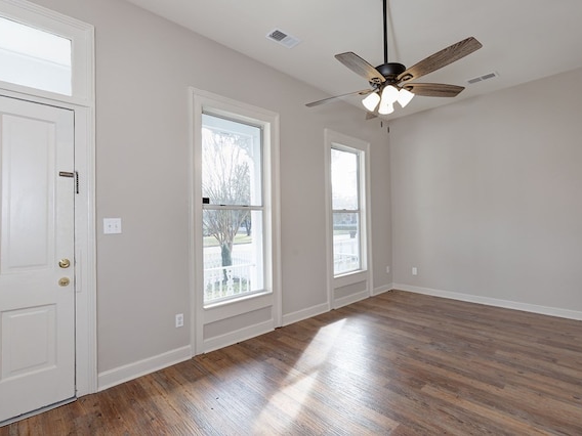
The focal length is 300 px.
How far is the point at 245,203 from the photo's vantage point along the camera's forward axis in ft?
11.4

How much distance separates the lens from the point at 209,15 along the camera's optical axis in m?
2.71

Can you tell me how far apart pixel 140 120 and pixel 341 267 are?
3397mm

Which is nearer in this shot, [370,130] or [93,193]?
[93,193]

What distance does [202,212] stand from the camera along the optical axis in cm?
294

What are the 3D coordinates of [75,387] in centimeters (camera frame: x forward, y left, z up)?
(217, 160, -125)

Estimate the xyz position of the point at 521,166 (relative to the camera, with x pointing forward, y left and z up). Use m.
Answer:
(4.27, -3.18, 0.72)

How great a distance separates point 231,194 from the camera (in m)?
3.34

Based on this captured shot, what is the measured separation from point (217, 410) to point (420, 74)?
9.51ft

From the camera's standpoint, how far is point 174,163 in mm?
2757

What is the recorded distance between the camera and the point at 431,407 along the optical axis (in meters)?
2.09

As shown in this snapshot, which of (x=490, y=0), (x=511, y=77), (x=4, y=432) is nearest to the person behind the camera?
(x=4, y=432)

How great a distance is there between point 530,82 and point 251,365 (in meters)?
4.99

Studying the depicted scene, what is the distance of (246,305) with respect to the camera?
329 centimetres

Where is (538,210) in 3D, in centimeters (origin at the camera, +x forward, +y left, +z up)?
(414, -331, 10)

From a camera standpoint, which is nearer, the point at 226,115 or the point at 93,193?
the point at 93,193

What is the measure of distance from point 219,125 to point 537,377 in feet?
12.1

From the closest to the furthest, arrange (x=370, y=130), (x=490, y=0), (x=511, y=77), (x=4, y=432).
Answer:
(x=4, y=432)
(x=490, y=0)
(x=511, y=77)
(x=370, y=130)

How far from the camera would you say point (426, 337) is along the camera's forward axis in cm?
334

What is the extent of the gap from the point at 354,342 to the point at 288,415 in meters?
1.38

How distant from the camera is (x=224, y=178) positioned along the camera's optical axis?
3300mm

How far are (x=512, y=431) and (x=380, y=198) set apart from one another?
3.89 metres
